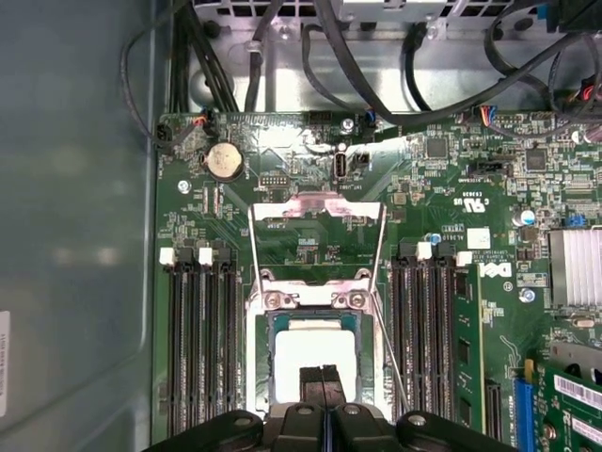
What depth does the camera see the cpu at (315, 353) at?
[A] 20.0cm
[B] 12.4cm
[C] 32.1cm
A
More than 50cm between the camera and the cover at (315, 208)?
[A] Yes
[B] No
B
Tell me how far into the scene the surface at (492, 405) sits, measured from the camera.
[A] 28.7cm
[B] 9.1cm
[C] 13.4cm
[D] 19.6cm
D
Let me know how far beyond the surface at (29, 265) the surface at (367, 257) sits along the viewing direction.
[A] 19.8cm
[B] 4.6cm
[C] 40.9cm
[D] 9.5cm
D
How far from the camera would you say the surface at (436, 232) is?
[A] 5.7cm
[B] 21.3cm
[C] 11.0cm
B
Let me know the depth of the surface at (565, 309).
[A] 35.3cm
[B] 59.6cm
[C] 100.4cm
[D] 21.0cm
D
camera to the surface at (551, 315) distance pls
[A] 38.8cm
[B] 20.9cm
B
